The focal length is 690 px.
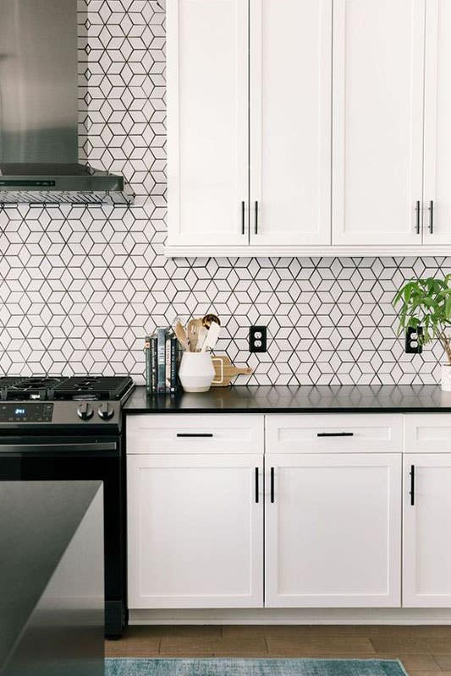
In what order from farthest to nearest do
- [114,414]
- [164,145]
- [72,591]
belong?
[164,145], [114,414], [72,591]

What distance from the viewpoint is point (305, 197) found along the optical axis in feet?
9.86

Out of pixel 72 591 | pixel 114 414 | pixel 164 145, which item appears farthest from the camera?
pixel 164 145

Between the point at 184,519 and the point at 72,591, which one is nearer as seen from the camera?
the point at 72,591

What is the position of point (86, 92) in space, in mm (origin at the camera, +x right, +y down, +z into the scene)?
(-658, -1165, 3287)

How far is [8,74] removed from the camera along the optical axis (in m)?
2.98

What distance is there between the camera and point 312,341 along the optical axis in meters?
3.37

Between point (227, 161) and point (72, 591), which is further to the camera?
point (227, 161)

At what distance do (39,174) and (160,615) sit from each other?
192cm

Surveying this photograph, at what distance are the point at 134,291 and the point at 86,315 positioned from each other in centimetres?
26

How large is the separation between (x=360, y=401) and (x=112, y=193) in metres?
1.40

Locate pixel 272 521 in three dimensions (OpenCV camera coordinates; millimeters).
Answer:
(185, 733, 2762)

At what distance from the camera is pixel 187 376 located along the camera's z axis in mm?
3135

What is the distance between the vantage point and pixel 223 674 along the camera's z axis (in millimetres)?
2506

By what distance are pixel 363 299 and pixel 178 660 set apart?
1.80m

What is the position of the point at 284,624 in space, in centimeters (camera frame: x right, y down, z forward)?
(25, 119, 288)

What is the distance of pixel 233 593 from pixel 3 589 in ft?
6.97

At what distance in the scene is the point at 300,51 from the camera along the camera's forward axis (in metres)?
2.96

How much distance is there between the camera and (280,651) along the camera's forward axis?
2.68 meters

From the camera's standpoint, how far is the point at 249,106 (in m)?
2.98

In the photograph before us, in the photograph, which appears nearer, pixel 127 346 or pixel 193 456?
pixel 193 456

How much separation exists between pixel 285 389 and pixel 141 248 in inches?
38.2

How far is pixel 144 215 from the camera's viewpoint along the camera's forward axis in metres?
3.34
